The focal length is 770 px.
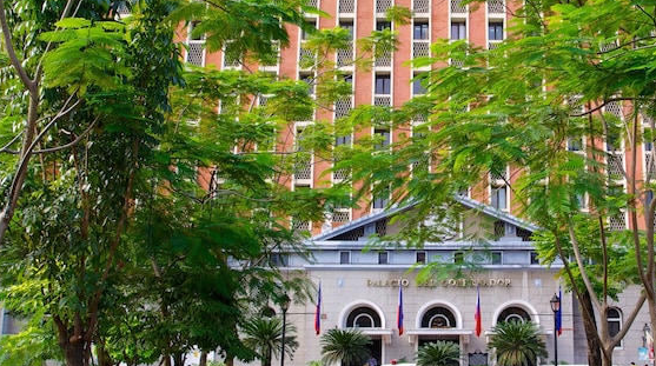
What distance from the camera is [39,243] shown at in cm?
960

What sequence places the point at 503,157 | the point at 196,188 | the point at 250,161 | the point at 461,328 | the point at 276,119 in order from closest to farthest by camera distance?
the point at 503,157 → the point at 250,161 → the point at 196,188 → the point at 276,119 → the point at 461,328

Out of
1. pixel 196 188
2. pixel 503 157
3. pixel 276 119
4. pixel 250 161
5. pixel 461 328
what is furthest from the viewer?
pixel 461 328

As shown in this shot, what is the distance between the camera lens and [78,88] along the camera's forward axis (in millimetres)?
8628

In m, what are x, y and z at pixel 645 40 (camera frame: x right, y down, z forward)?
(3.27, -1.47, 7.50)

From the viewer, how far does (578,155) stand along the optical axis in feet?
29.5

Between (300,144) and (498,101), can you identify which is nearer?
(498,101)

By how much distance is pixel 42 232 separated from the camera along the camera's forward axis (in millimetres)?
9477

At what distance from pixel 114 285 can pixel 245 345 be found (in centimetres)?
430

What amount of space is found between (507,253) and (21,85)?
3028 centimetres

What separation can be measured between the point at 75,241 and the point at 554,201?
5581mm

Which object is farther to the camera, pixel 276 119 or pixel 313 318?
pixel 313 318

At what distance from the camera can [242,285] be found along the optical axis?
48.6ft

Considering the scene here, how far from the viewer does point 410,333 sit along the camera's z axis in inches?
1428

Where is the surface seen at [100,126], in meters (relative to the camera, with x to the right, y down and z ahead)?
(-2.67, -0.68, 9.61)

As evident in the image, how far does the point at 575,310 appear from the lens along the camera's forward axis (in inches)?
1380

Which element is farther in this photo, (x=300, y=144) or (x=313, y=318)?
(x=313, y=318)

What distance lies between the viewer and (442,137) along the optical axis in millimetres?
8495

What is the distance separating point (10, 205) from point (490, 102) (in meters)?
5.50

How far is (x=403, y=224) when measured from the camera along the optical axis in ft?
39.6

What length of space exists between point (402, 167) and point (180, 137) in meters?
4.16

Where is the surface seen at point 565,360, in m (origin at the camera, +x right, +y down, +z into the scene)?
(11.20, 8.41, 35.14)

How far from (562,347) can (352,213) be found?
13.2 m
